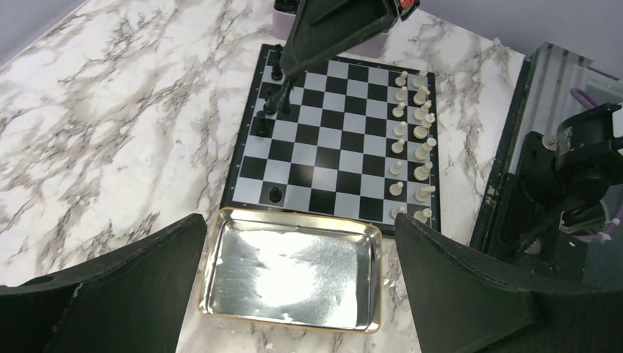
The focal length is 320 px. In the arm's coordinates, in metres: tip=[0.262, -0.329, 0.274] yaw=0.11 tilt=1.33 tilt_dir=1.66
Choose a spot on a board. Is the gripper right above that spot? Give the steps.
Board: pixel (323, 157)
Where the gripper would land: (290, 290)
Gap right in the image ≈ 0.041 m
Gap up in the image ≈ 0.171 m
Image right, in the arm's axes = (cos(yaw), sin(yaw)) = (cos(0.11), sin(0.11)) = (0.994, 0.110)
Image up, in the arm's axes = (-sin(yaw), cos(yaw)) = (-0.110, 0.994)
Move = gap right * image right + gap up * image up = 0.041 * (0.994, 0.110) + 0.171 * (-0.110, 0.994) = (0.022, 0.174) m
New position = tip + move = (0.262, -0.329) + (0.022, 0.174) = (0.284, -0.155) m
Distance to move = sqrt(0.022^2 + 0.174^2) = 0.175 m
Lined up (within 0.02 m)? 0.175 >= 0.02, so no
